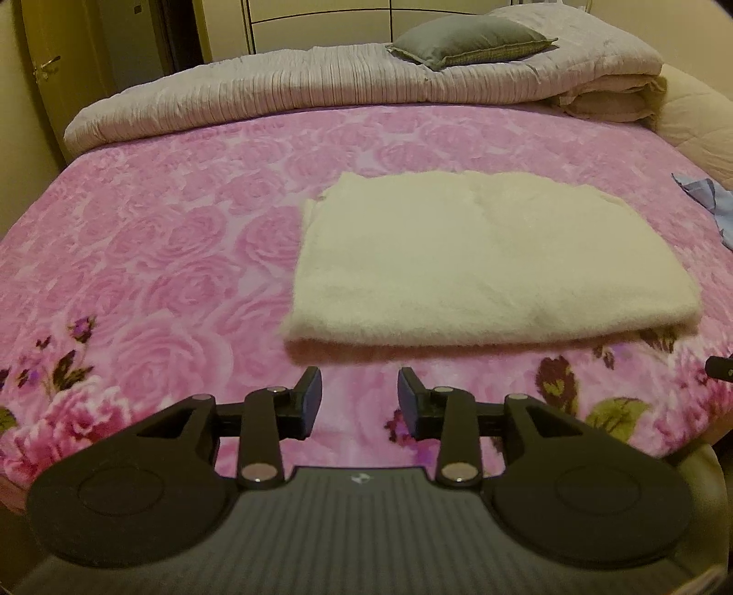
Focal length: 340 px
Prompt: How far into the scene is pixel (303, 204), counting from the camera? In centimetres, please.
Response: Approximately 46.0 cm

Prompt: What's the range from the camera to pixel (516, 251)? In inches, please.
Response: Approximately 13.4 in

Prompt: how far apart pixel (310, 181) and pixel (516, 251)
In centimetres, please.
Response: Approximately 32.1 cm

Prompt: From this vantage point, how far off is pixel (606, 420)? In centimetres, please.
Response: Approximately 20.9 cm

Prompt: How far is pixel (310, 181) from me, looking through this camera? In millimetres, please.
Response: Approximately 505 mm

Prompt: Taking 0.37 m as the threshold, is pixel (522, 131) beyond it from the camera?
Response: Yes

